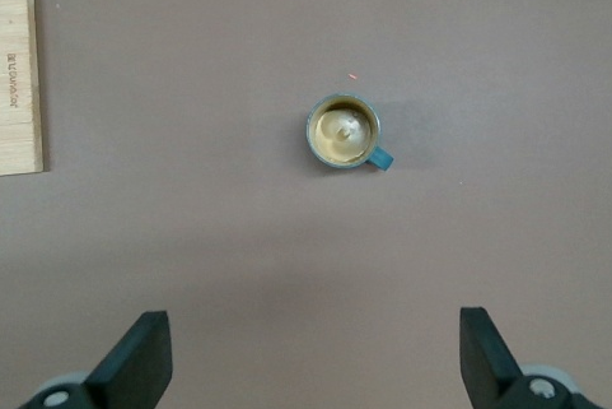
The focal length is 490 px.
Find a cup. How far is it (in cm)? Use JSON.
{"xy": [342, 129], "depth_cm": 63.0}
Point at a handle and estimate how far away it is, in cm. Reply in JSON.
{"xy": [379, 158], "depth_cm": 61.2}
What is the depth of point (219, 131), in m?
0.634
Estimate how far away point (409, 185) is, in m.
0.629
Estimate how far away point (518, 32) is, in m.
0.637
